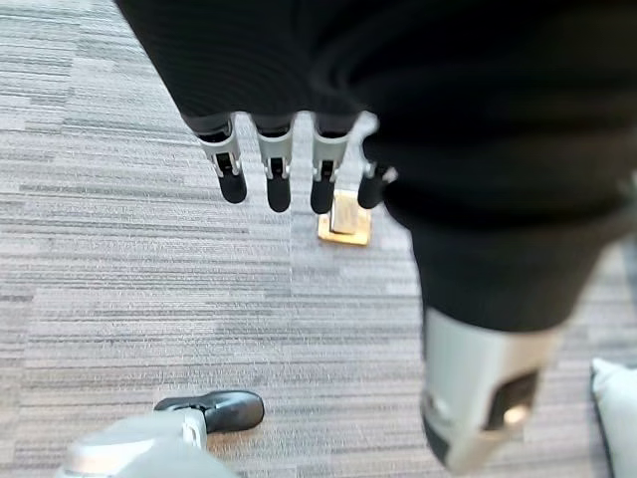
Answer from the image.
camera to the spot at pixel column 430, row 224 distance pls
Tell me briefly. Along the camera's viewing axis, the spot at pixel column 430, row 224 is 62 millimeters out.
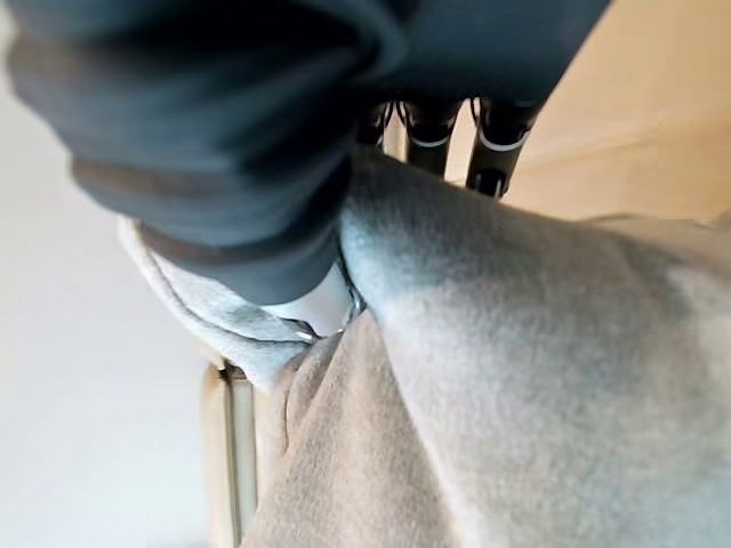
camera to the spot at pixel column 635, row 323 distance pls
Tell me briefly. Along the camera's viewing axis, the spot at pixel column 635, row 323 is 82 millimeters out.
